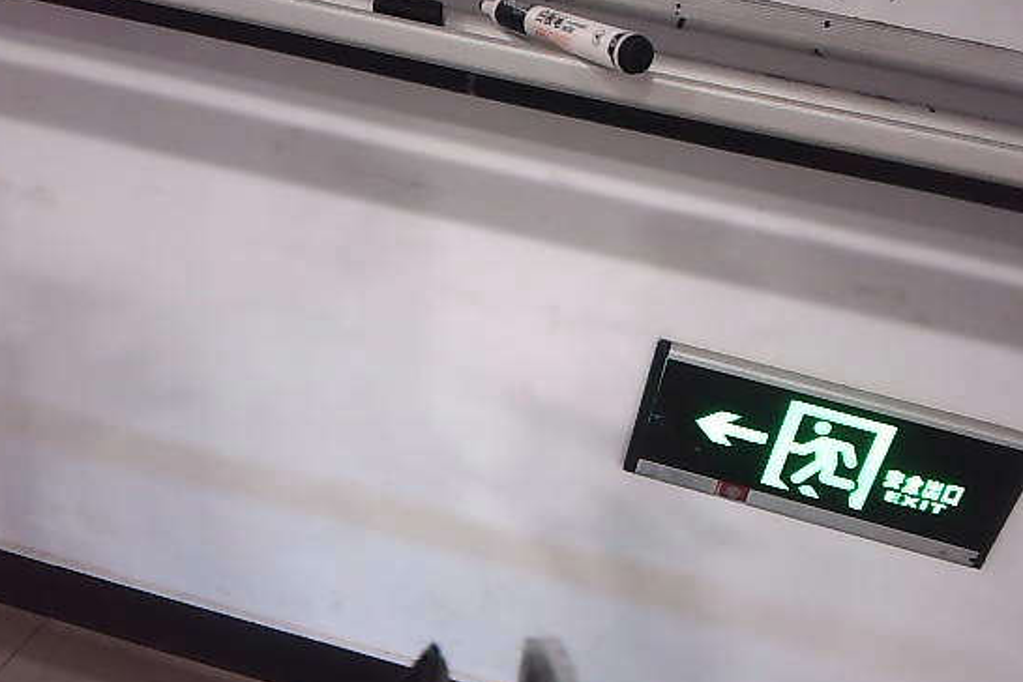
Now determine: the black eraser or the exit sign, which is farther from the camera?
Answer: I think the exit sign.
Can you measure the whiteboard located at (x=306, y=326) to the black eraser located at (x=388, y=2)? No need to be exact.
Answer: It comes to 56 cm.
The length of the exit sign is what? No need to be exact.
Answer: I'd put the exit sign at 39 cm.
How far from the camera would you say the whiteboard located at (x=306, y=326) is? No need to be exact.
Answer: Depth: 92 cm.
